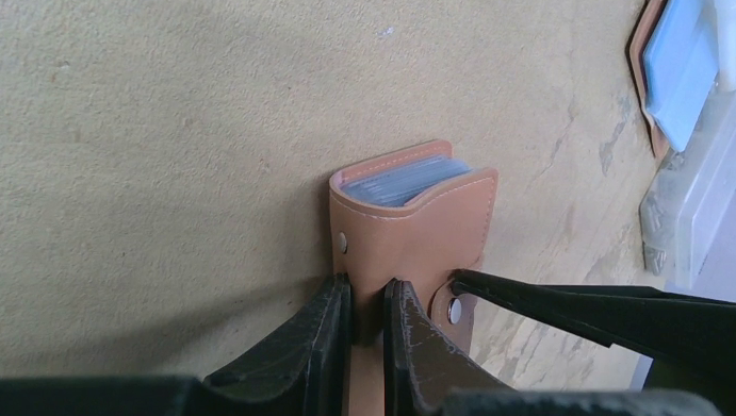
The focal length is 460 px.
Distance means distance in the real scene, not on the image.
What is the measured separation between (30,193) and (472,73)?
15.6 centimetres

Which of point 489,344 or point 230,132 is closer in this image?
point 230,132

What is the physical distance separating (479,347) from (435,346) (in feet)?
0.62

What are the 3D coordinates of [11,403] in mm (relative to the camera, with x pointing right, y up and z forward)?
(-25, -14, 33)

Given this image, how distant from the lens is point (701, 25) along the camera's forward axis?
0.34 m

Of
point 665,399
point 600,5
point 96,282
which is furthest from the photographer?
point 600,5

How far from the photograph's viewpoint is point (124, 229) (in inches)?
4.52

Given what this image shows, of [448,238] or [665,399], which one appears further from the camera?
[448,238]

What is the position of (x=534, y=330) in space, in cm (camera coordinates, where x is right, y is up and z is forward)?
(11.5, -8.5, 30.9)

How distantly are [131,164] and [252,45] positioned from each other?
0.04 metres

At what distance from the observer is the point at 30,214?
101 mm

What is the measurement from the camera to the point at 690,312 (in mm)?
110

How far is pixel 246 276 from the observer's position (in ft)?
0.47

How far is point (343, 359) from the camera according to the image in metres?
0.12

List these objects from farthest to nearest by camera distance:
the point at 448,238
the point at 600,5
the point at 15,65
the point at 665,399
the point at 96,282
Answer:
the point at 600,5 > the point at 448,238 > the point at 96,282 > the point at 15,65 > the point at 665,399

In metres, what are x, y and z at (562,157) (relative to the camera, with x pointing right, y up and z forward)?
(0.118, 0.030, 0.270)

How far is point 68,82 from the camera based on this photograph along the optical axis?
10.0 centimetres

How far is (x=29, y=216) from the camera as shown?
0.332ft

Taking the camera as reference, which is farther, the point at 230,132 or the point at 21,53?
the point at 230,132

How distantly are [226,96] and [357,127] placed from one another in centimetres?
4.7

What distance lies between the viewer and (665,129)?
0.35 m

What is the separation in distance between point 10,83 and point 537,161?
8.93 inches

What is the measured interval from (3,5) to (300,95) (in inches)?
2.70
